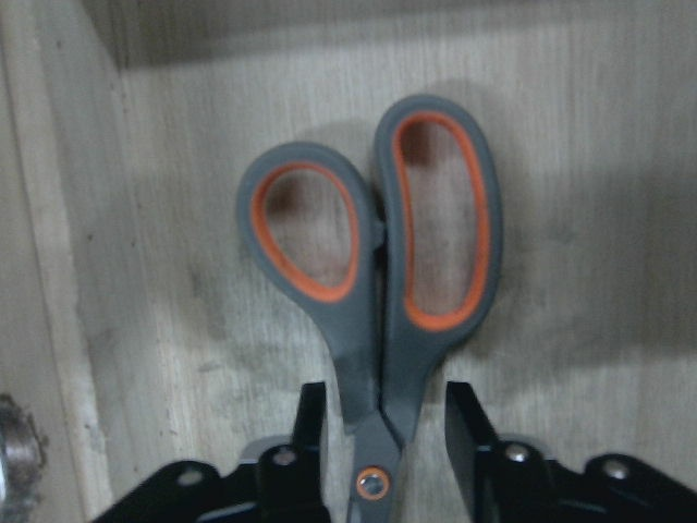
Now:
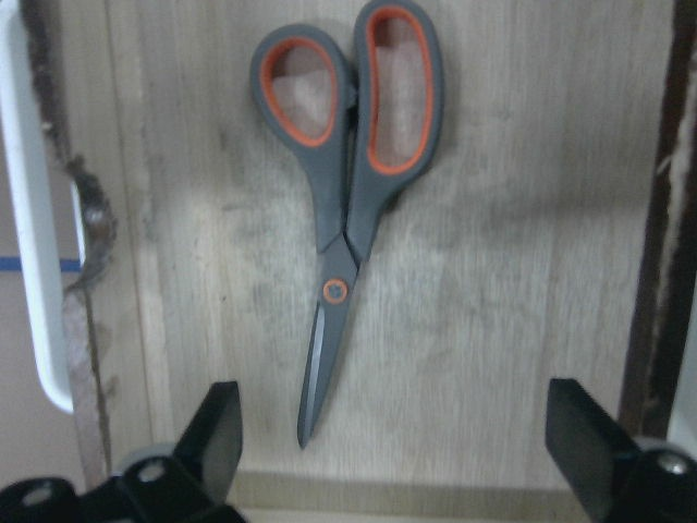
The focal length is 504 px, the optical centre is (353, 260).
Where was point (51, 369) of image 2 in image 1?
out of view
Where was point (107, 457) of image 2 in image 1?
out of view
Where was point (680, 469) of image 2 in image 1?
on the gripper
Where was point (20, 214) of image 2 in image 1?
out of view
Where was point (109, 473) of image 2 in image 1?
out of view
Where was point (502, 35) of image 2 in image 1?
[557, 133]
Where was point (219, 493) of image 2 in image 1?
on the gripper
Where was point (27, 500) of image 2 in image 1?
on the gripper
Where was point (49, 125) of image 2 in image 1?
out of view
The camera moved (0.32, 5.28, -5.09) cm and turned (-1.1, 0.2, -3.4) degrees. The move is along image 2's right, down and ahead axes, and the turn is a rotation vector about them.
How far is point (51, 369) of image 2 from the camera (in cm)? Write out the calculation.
In image 1: out of view, so can't triangulate
Depth ≈ 21.2 cm
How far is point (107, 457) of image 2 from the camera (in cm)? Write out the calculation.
In image 1: out of view, so can't triangulate
Depth ≈ 17.8 cm
